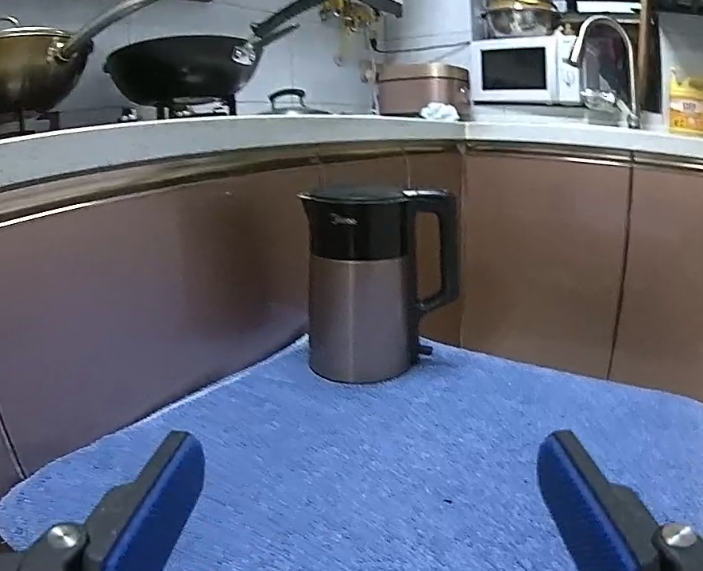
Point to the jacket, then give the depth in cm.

I can't spot any jacket.

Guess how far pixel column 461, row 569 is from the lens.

about 32.4 cm

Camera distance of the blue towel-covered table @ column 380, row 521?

about 38.6 cm

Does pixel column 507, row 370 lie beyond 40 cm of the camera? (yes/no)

yes

